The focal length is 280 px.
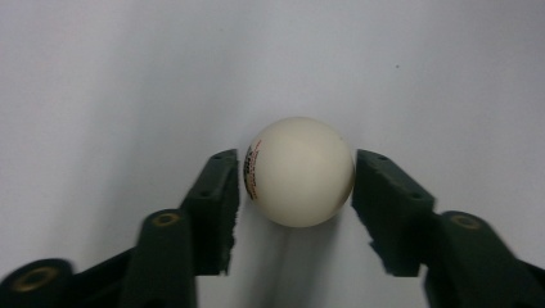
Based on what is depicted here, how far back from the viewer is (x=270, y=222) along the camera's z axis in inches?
4.82

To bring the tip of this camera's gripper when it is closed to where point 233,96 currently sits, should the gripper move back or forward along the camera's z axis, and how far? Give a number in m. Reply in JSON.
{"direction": "forward", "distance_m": 0.019}

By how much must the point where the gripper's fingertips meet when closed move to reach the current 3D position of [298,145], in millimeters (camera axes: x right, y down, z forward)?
(-2, -10, -36)

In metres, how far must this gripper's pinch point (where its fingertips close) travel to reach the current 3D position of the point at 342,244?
0.04

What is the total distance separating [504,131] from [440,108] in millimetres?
29

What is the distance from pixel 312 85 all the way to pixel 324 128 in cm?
5.2

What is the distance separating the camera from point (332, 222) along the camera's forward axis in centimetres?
12.1

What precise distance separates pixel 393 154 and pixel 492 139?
4.5 centimetres

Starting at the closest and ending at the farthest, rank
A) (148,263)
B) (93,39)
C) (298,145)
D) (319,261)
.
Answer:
1. (148,263)
2. (298,145)
3. (319,261)
4. (93,39)

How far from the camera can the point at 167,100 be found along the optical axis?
133mm

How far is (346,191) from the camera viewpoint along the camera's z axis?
83mm

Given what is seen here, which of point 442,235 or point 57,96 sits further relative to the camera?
point 57,96

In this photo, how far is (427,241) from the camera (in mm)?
66

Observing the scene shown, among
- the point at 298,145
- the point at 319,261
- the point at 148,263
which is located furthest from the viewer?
the point at 319,261

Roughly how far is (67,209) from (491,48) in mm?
211

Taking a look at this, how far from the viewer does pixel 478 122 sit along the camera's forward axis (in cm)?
12.5

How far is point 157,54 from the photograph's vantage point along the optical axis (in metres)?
0.14

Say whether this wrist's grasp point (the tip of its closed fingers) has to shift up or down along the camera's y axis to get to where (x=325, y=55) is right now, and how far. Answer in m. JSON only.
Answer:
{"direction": "up", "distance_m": 0.054}

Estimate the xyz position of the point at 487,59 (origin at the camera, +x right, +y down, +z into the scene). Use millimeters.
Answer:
(100, -44, 129)

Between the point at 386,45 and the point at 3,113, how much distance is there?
18.9 centimetres

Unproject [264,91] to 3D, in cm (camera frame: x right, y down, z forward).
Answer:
(-0.4, -2.9, 13.2)

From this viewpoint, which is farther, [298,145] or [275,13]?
[275,13]

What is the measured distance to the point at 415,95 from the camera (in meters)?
0.13

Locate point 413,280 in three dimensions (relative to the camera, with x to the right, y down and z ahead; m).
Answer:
(0.059, 0.053, 0.116)

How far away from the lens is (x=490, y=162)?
12.2 centimetres

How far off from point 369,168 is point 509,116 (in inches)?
3.55

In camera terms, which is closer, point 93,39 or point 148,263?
point 148,263
